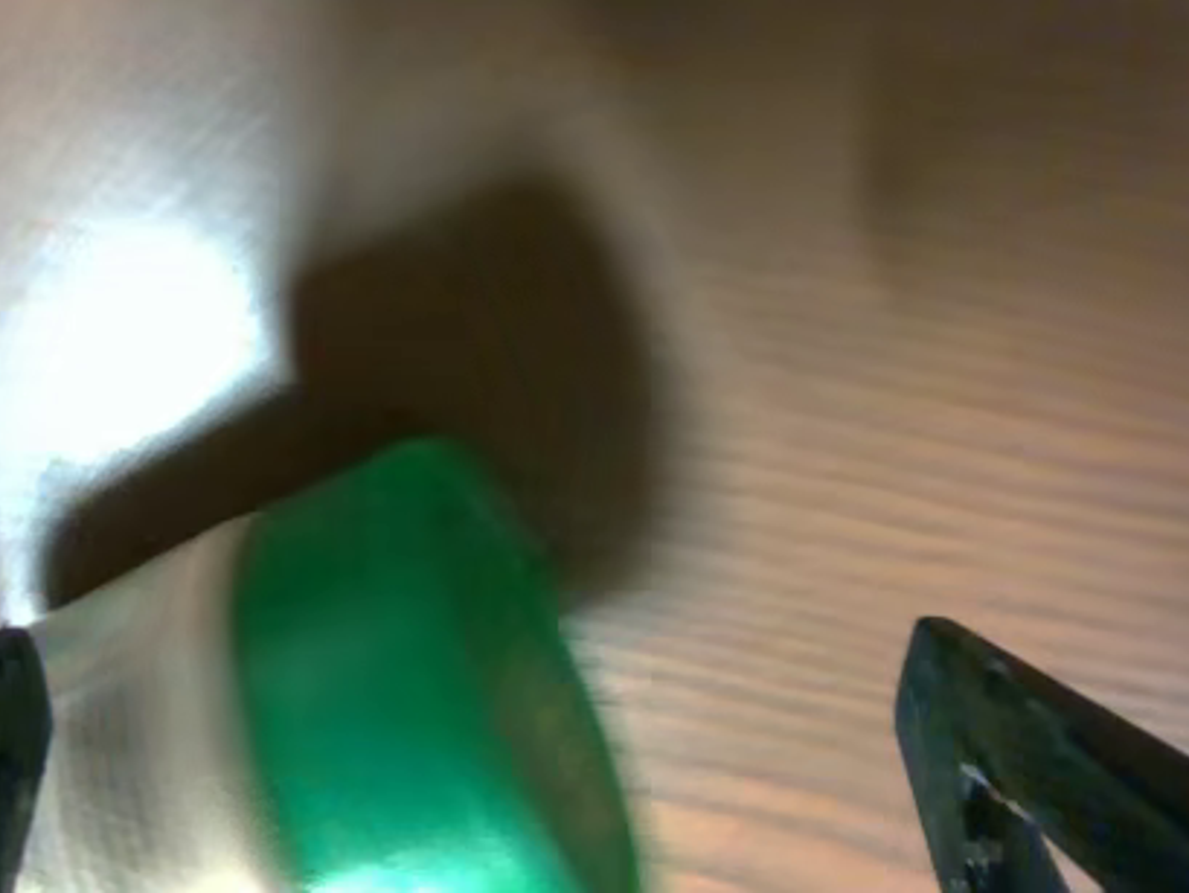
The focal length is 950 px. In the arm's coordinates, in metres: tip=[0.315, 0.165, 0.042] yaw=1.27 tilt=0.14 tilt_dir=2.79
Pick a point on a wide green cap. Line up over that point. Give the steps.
Wide green cap: pixel (428, 746)
Going straight down, the gripper lands at: (454, 671)
Offset right in the picture ~ -0.002 m
Offset up in the picture ~ -0.007 m
Picture right, in the arm's axes = (cos(yaw), sin(yaw)) = (cos(1.27), sin(1.27)) = (0.296, 0.955)
Picture up, in the arm's axes = (-sin(yaw), cos(yaw)) = (-0.955, 0.296)
Move = offset right * picture right + offset up * picture up = -0.002 * (0.296, 0.955) + (-0.007) * (-0.955, 0.296) = (0.006, -0.004) m
New position = tip + move = (0.315, 0.165) + (0.006, -0.004) = (0.321, 0.161) m
Length of the move = sqrt(0.006**2 + (-0.004)**2) = 0.007 m
Lined up already (within 0.02 m)? 0.007 < 0.02, so yes
